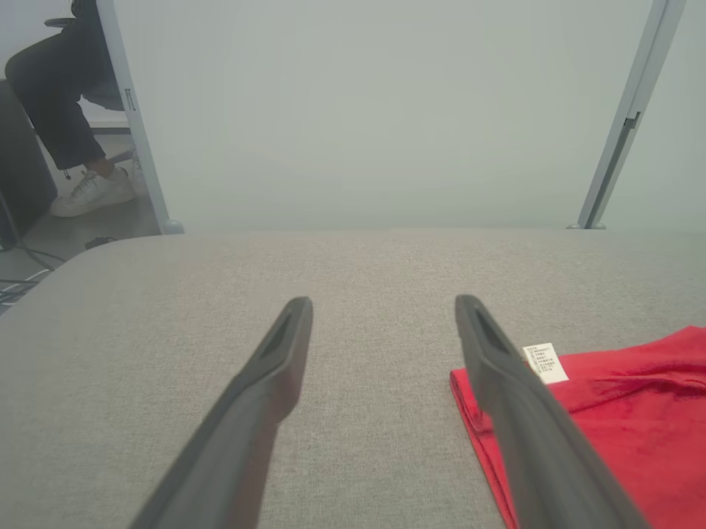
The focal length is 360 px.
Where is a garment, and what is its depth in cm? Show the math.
Location: (62, 67)
Endpoints: (50, 37), (83, 163)
Span in the image = sqrt((83 - 50)**2 + (163 - 37)**2) = 130 px
Physical span ~ 43.5 cm
Distance = focal length * physical span / span in the image = 360 * 43.5 / 130 = 120.5 cm
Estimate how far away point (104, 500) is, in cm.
20.4
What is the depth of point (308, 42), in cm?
62.8
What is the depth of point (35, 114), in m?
1.191
